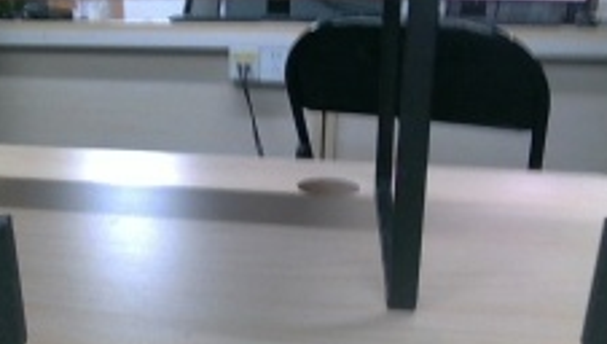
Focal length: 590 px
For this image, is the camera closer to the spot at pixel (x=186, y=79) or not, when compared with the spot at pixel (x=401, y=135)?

No.

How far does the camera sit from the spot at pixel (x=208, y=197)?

12.4 in.

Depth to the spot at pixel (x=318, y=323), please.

7.1 in.

